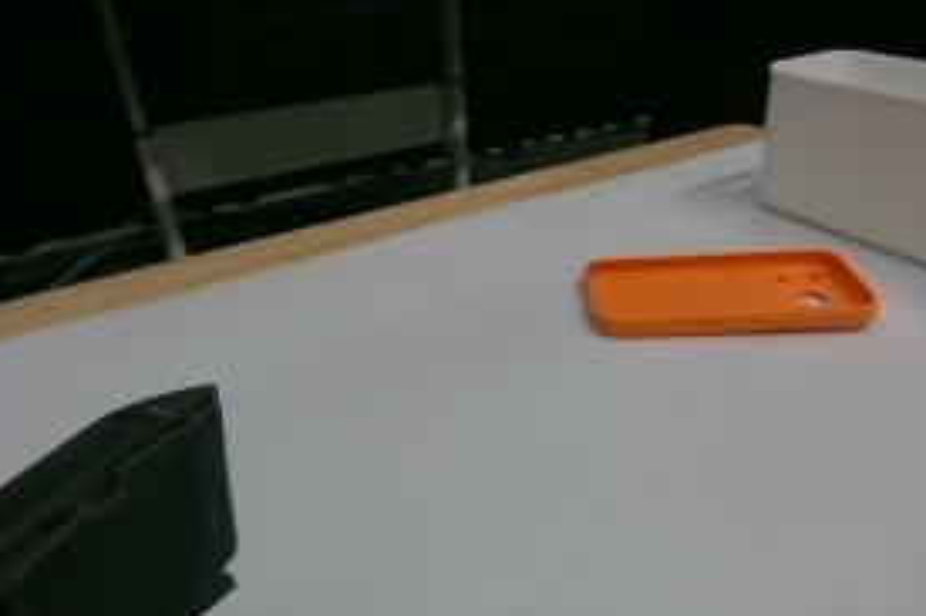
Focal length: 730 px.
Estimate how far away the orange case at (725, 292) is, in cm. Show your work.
Physical size ≈ 15.4 cm
Endpoints: (588, 298), (867, 287)
Size in pixels = √((867 - 588)² + (298 - 287)²) = 279 px
Depth = focal length × physical size / size in pixels = 730 × 15.4 / 279 = 40.3 cm
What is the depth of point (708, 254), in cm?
43.5
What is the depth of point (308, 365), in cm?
36.3
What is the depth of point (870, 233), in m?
0.465
